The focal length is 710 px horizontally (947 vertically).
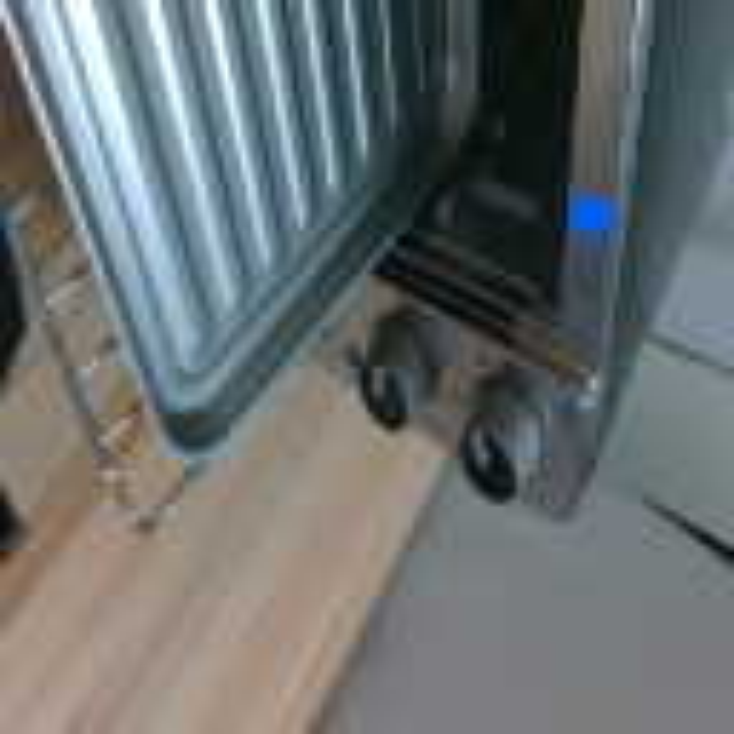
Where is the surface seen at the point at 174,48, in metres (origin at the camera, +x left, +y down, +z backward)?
(0.063, -0.078, -0.234)

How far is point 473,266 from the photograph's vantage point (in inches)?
13.30

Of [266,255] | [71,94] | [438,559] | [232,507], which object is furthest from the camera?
[438,559]

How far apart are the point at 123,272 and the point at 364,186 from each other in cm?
13.1

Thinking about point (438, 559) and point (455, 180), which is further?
point (438, 559)

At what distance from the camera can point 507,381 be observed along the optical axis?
32.5 centimetres

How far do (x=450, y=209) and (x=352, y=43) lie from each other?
0.085 meters

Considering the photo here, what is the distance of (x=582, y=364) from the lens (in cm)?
30.3

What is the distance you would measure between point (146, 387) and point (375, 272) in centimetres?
13.6

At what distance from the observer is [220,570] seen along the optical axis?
46.6 centimetres

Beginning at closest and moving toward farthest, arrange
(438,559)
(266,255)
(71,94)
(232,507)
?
(71,94) < (266,255) < (232,507) < (438,559)

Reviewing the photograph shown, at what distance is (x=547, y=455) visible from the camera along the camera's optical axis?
1.077 ft

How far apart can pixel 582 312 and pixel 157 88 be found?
175mm

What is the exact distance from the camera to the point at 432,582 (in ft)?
2.254

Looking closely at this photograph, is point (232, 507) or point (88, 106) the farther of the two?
point (232, 507)

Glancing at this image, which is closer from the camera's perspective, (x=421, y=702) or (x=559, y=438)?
(x=559, y=438)

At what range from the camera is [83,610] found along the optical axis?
37.4 centimetres

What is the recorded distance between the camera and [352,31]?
11.78 inches

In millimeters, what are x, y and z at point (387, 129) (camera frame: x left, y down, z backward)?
(-9, -83, -334)

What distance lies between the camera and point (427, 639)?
658 mm

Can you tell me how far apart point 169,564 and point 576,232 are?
278 millimetres

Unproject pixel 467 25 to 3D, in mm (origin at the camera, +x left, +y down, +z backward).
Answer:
(-47, -120, -337)

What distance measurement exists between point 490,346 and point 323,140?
102mm
